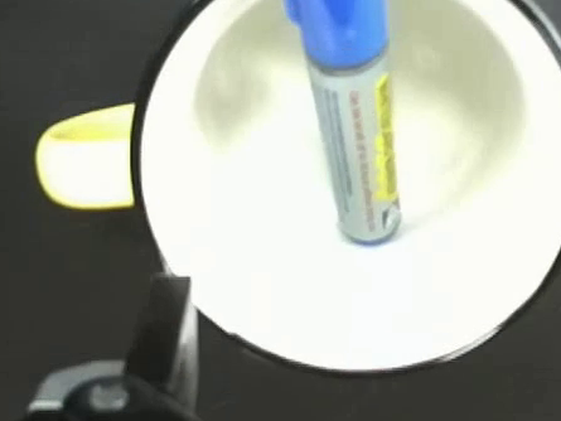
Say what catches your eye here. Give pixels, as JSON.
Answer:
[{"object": "blue marker", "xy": [343, 5]}]

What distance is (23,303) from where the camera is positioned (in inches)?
12.01

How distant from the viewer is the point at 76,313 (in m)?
0.305

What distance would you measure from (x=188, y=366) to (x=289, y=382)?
174mm

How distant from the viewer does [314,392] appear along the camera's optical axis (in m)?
0.307

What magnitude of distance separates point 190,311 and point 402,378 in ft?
0.570

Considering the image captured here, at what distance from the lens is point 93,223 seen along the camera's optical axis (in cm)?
29.4

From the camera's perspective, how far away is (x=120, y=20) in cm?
27.4

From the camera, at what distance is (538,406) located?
30.1 cm

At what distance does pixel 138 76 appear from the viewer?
0.279 meters

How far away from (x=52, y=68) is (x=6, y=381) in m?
0.110

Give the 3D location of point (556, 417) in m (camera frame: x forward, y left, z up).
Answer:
(0.302, -0.090, -0.068)

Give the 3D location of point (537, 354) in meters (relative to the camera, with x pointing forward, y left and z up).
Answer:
(0.296, -0.082, -0.046)

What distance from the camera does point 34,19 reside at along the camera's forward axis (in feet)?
0.905
